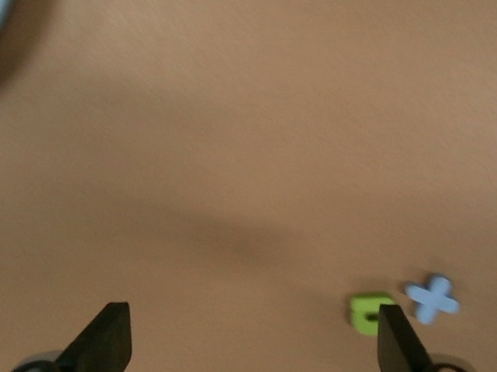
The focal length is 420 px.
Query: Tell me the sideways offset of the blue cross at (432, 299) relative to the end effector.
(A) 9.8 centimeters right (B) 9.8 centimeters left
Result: A
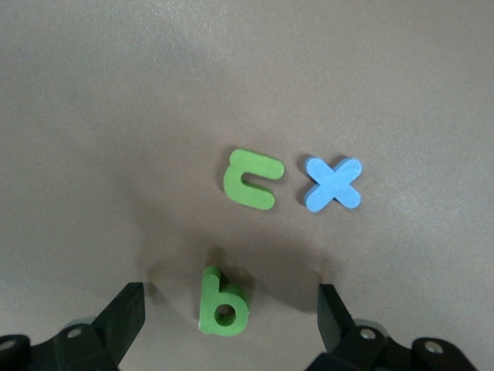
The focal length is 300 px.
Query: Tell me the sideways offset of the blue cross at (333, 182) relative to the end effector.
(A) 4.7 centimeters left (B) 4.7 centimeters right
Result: B
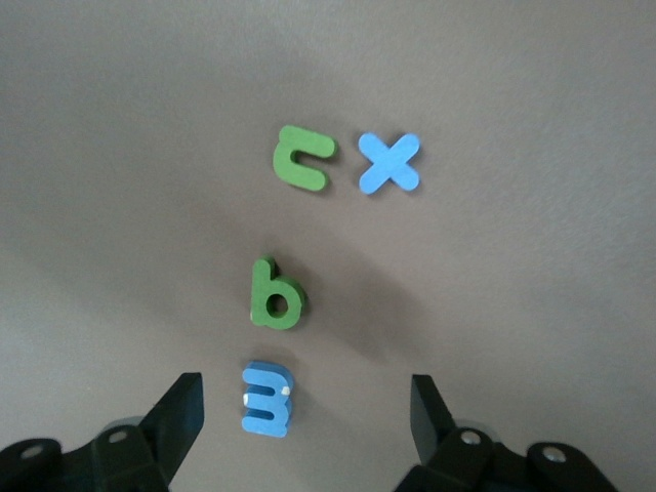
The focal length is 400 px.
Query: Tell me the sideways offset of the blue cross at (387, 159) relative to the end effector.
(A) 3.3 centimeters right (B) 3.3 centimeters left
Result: A
